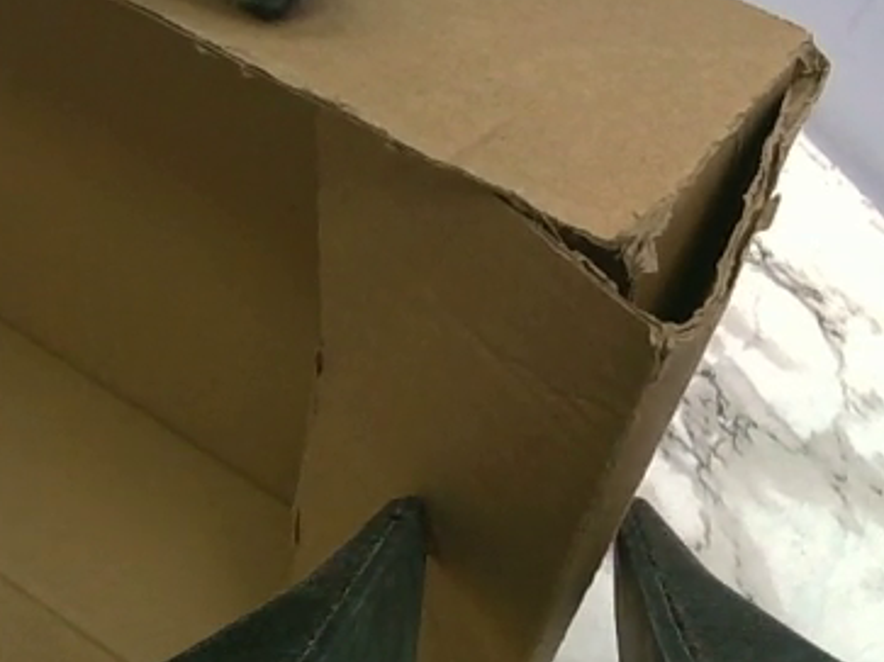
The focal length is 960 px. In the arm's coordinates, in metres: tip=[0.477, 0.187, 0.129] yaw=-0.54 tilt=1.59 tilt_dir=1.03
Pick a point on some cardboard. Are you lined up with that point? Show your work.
Cardboard: at (37, 517)
Where the gripper would land if it went straight down: (518, 521)
Offset right in the picture ≈ -0.100 m
Offset up in the picture ≈ 0.053 m
Picture right, in the arm's axes = (cos(yaw), sin(yaw)) = (cos(-0.54), sin(-0.54)) = (0.858, -0.514)
Picture up, in the arm's axes = (-sin(yaw), cos(yaw)) = (0.514, 0.858)
Move = offset right × picture right + offset up × picture up = -0.100 × (0.858, -0.514) + 0.053 × (0.514, 0.858) = (-0.059, 0.097) m
Target = tip + move = (0.477, 0.187) + (-0.059, 0.097) = (0.418, 0.284) m
Length of the move = √((-0.059)² + 0.097²) = 0.114 m
Lined up (within 0.02 m)? 0.114 ≥ 0.02, so no
